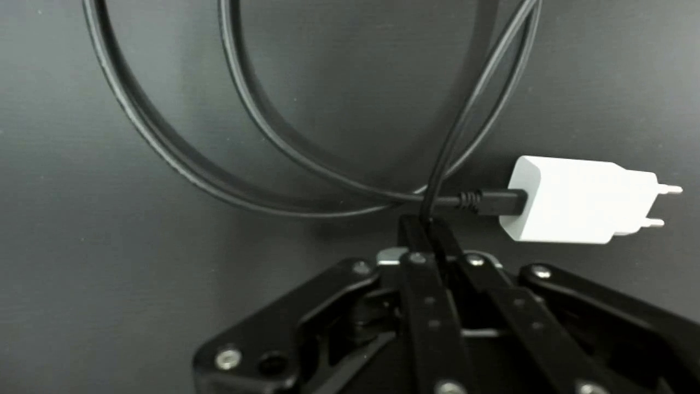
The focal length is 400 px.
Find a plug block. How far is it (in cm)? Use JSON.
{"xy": [579, 201], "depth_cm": 18.5}
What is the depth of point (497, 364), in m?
0.087
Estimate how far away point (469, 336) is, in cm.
9.6
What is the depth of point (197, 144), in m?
0.174
